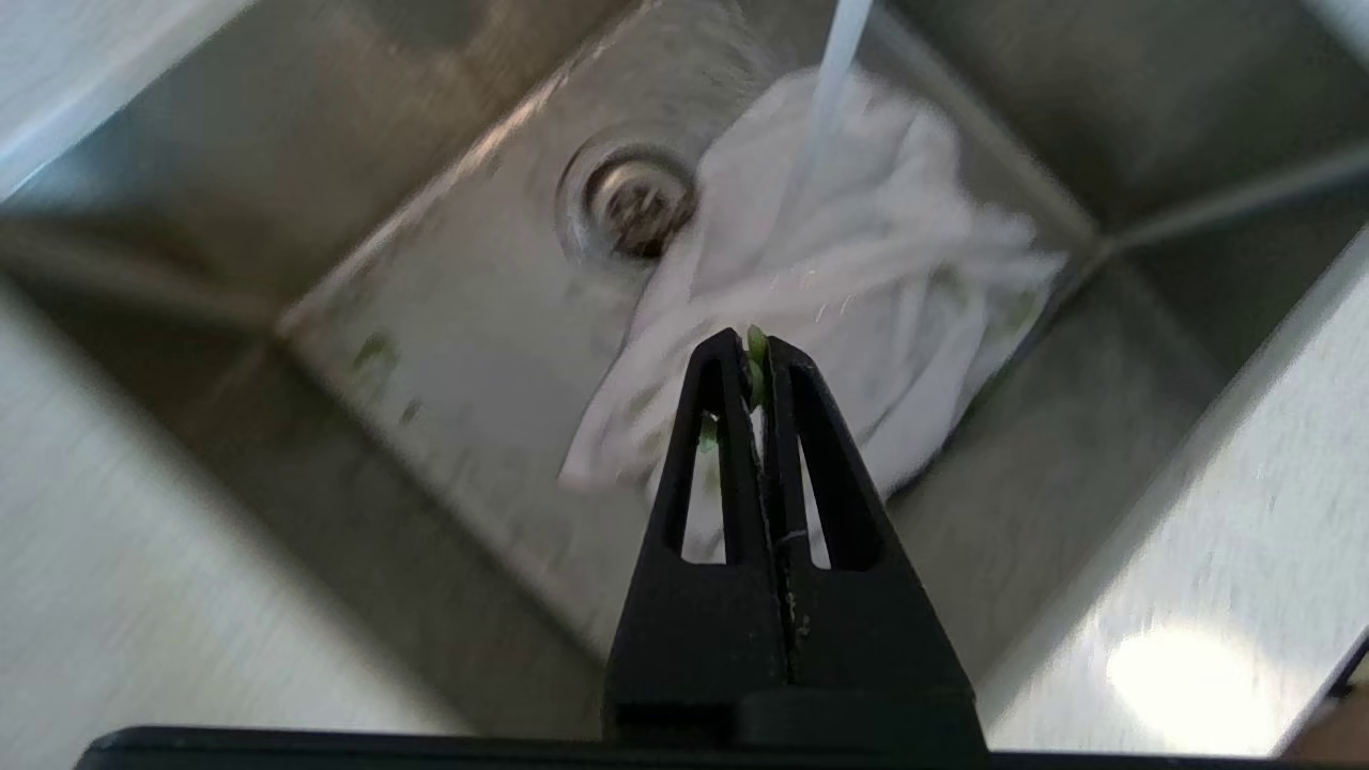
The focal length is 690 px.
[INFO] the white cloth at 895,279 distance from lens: 51 cm
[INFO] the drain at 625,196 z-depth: 52 cm
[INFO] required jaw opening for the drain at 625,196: 10 cm
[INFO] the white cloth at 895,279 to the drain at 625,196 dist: 21 cm
